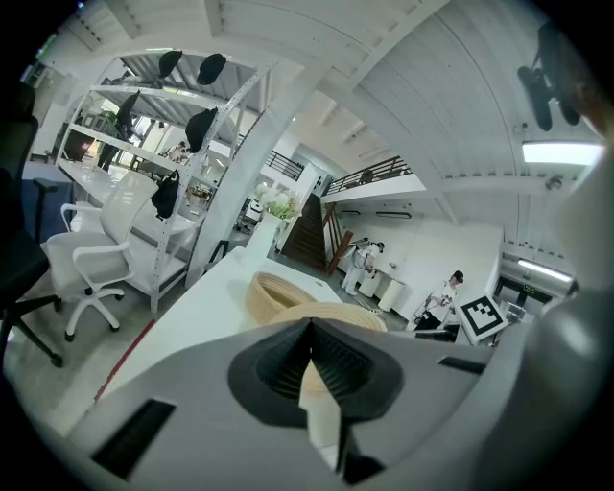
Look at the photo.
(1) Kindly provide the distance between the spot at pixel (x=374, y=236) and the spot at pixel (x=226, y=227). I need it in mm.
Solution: Best guess: 4150mm.
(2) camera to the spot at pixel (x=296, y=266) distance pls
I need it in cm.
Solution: It's 309.8cm away.
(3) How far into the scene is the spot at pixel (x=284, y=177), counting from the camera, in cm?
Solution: 599.3cm from the camera.
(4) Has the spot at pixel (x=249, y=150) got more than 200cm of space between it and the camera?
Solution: no
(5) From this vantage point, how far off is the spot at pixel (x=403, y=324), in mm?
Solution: 2462mm, roughly.
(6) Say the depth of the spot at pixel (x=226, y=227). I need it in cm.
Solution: It's 115.9cm away.
